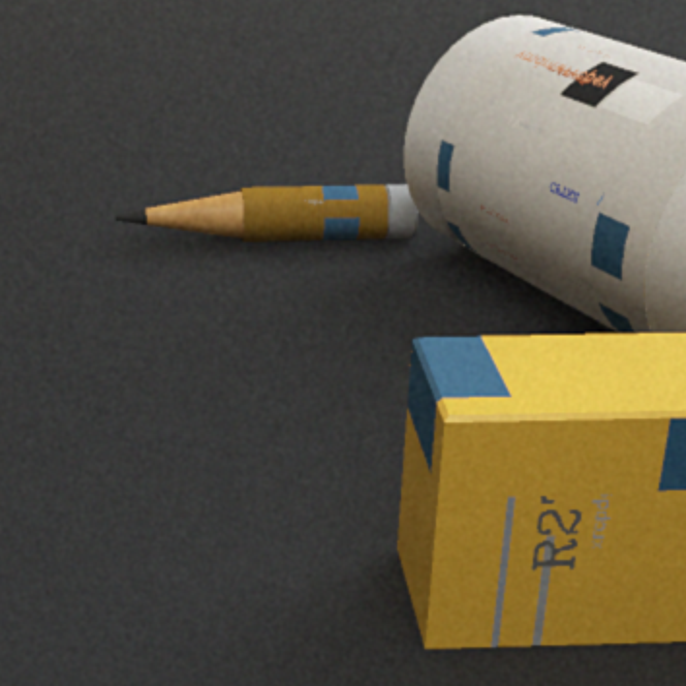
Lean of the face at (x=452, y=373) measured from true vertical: 90 deg
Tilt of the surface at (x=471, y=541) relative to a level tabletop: 90 deg
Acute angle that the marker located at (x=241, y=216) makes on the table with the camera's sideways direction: 8 deg
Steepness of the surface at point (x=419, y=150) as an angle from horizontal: 88 deg
